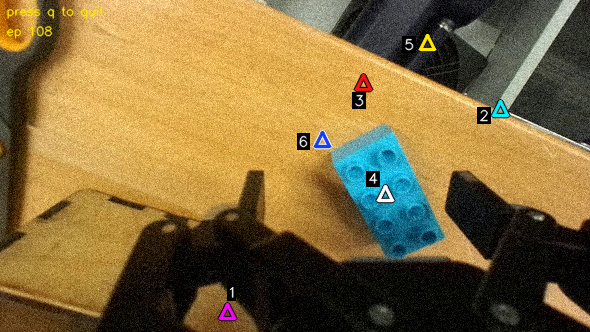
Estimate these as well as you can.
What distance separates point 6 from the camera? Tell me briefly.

Its depth is about 17.5 cm.

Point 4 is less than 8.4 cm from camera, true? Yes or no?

No.

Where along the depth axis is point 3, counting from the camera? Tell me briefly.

It's roughly 16.4 cm from the lens.

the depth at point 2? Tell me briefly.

Close to 28.1 cm.

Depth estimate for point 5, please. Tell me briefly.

26.4 cm.

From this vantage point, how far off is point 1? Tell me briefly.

21.7 cm.

